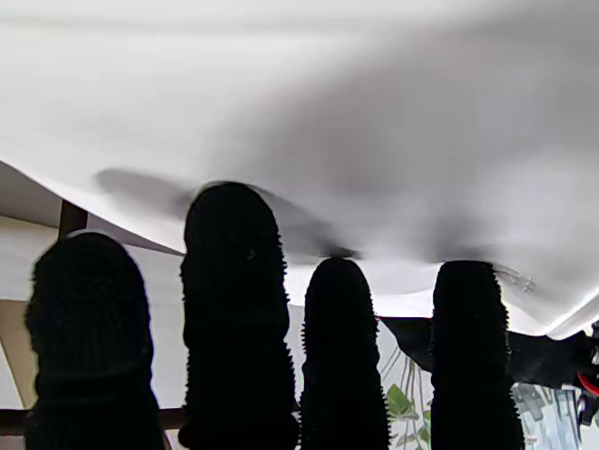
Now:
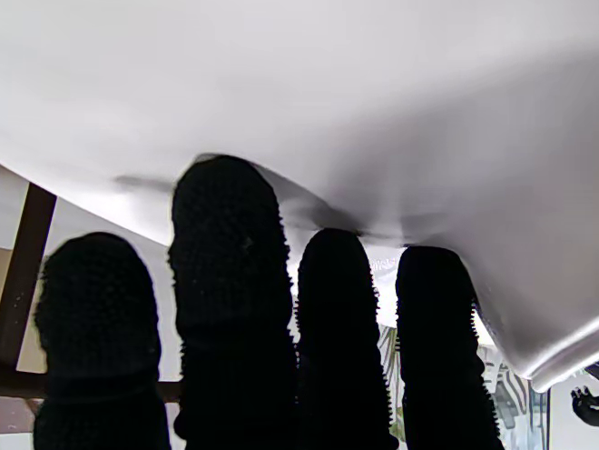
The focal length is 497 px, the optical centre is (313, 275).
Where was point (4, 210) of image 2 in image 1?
[26, 263]
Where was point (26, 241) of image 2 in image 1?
hidden
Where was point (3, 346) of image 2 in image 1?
hidden
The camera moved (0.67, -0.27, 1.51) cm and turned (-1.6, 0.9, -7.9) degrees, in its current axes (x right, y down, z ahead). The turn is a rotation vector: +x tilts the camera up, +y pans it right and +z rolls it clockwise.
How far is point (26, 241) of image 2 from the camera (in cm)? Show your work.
In image 1: hidden, so can't triangulate
Depth by eye ≈ 26.6 cm
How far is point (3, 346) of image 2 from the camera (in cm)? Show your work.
In image 1: hidden, so can't triangulate
Depth by eye ≈ 25.8 cm
